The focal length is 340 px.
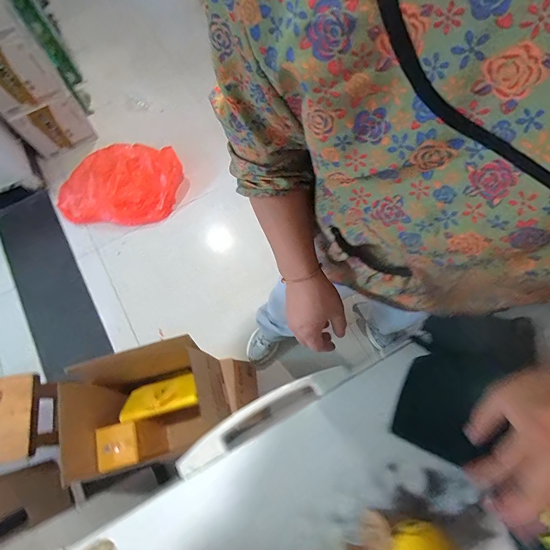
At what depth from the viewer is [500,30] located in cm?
14.9

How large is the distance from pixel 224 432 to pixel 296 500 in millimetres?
149

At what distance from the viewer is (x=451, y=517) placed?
1.601 feet

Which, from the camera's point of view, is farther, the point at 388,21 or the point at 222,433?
the point at 222,433

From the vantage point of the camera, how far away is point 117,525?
503mm

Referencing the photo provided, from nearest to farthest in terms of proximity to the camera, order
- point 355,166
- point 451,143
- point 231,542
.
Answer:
point 451,143 < point 355,166 < point 231,542

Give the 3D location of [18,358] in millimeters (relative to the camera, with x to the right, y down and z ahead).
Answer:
(-1236, 403, 1654)

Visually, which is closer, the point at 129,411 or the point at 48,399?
the point at 129,411

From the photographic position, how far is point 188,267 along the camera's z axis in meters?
1.655

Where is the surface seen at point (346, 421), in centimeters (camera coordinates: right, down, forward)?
(11.5, 23.5, 55.0)

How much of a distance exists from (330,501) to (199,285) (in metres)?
1.246

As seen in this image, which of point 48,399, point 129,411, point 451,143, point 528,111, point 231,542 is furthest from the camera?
point 48,399

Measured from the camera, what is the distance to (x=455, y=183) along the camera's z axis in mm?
216

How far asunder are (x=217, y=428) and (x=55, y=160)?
178.0cm

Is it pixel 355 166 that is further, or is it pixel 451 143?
pixel 355 166

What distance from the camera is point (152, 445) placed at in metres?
1.003

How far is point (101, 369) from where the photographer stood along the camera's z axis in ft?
2.779

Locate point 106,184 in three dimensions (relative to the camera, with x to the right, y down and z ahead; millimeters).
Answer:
(-781, -418, 1587)

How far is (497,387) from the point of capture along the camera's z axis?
389 millimetres

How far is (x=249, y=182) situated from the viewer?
42.7 cm

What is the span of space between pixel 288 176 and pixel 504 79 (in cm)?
27.0

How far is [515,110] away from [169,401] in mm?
969

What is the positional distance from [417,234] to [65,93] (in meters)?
1.884
